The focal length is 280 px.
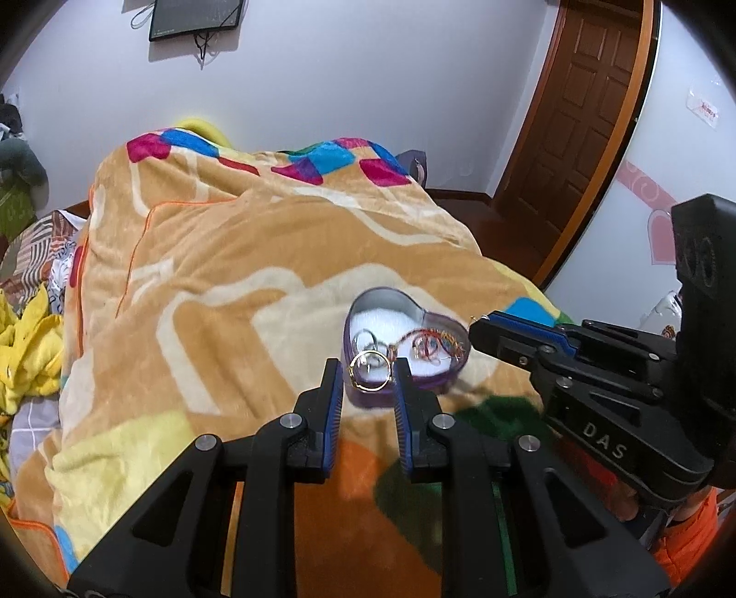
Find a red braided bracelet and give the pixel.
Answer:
(432,343)

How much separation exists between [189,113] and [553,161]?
6.897 feet

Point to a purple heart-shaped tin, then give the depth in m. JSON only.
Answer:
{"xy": [448, 373], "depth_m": 0.188}

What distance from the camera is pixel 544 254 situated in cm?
166.4

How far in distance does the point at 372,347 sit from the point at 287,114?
133.1 cm

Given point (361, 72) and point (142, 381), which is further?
point (361, 72)

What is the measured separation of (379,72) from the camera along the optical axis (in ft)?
3.596

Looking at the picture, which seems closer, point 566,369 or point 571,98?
point 566,369

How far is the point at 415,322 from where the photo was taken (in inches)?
9.50

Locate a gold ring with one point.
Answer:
(369, 376)

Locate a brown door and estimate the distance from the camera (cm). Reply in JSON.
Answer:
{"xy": [579, 120], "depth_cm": 113.7}

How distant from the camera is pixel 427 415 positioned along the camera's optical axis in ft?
0.274

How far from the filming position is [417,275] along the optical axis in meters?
0.306

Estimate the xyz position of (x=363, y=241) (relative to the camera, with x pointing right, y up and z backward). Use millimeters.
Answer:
(-6, 60, -306)

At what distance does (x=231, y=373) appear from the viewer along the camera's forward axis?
18.2 centimetres

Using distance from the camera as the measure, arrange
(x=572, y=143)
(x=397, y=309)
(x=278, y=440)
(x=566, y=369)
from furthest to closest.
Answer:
1. (x=572, y=143)
2. (x=397, y=309)
3. (x=566, y=369)
4. (x=278, y=440)

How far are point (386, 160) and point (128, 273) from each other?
0.632 m

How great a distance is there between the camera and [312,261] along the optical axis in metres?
0.269

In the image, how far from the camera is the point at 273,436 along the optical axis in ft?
0.228

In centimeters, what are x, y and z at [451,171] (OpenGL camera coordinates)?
(57.2, 87.4, -178.1)

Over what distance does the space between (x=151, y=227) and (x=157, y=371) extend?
0.973 ft
